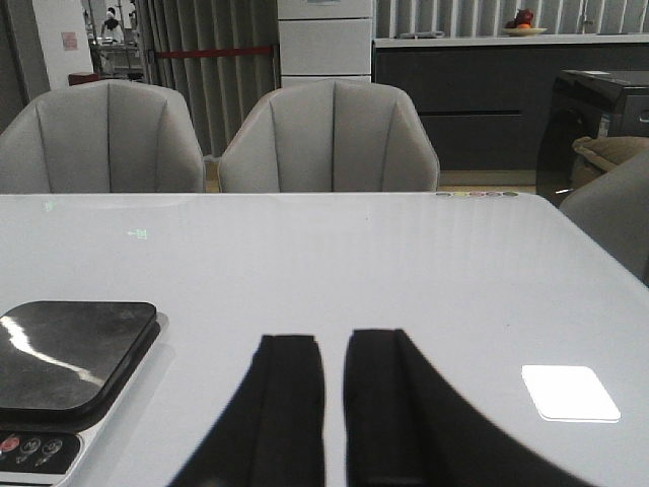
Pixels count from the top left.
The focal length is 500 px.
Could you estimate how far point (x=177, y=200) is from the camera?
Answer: 86.3 cm
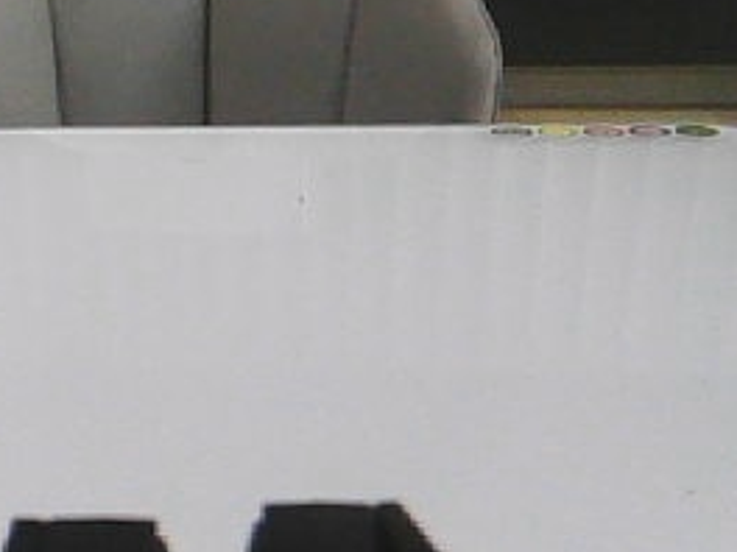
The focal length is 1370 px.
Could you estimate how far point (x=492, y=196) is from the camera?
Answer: 77.0 cm
